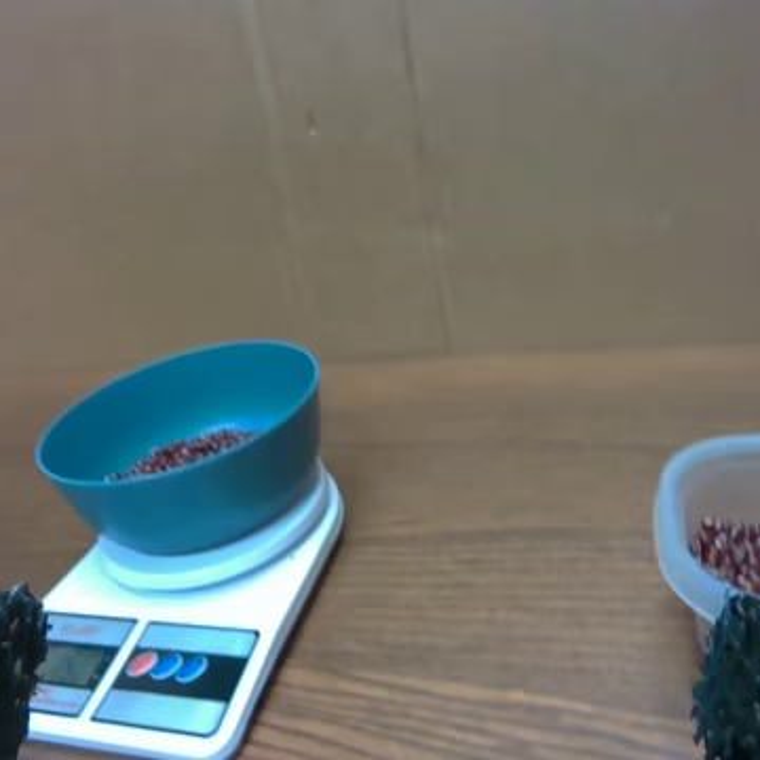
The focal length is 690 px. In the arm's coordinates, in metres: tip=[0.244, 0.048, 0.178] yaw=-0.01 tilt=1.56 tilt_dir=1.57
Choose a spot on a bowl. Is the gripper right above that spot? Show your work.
Bowl: at (220, 497)
Where the gripper would land: below the image
Gap right in the image ≈ -0.107 m
Gap up in the image ≈ 0.221 m
Image right, in the arm's axes = (cos(yaw), sin(yaw)) = (cos(-0.01), sin(-0.01)) = (1.000, -0.010)
Image up, in the arm's axes = (-sin(yaw), cos(yaw)) = (0.010, 1.000)
Move = gap right × image right + gap up × image up = -0.107 × (1.000, -0.010) + 0.221 × (0.010, 1.000) = (-0.105, 0.222) m
Target = tip + move = (0.244, 0.048) + (-0.105, 0.222) = (0.139, 0.270) m
Distance to move = √((-0.105)² + 0.222²) = 0.246 m
Lined up (within 0.02 m)? 0.246 ≥ 0.02, so no
